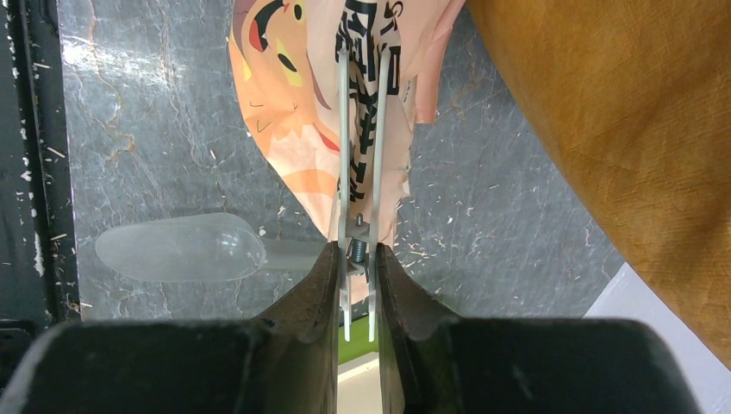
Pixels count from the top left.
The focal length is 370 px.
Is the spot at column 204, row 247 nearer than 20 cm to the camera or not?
Nope.
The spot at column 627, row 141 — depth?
The spot at column 627, row 141 sits about 14.0 cm away.
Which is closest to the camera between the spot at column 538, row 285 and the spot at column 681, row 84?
The spot at column 681, row 84 is in front.
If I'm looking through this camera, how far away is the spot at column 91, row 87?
25.5 cm.
